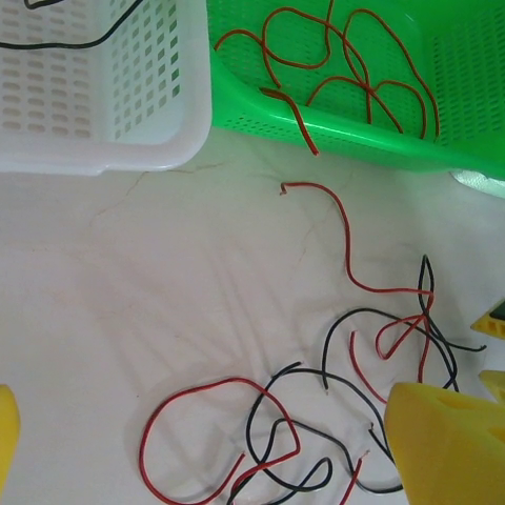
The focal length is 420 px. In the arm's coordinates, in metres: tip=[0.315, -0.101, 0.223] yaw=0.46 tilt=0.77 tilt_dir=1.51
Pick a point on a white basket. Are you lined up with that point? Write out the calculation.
White basket: pixel (122, 104)
Going straight down, the gripper lands at: (66, 362)
Error right in the image ≈ 0.024 m
Error up in the image ≈ 0.175 m
Image right, in the arm's axes = (cos(yaw), sin(yaw)) = (cos(0.46), sin(0.46)) = (0.896, 0.444)
Image up, in the arm's axes = (-sin(yaw), cos(yaw)) = (-0.444, 0.896)
Move = error right · image right + error up · image up = 0.024 · (0.896, 0.444) + 0.175 · (-0.444, 0.896) = (-0.056, 0.167) m
Target = tip + move = (0.315, -0.101) + (-0.056, 0.167) = (0.259, 0.066) m
Distance to move = √((-0.056)² + 0.167²) = 0.176 m
Lined up (within 0.02 m)? 0.176 ≥ 0.02, so no
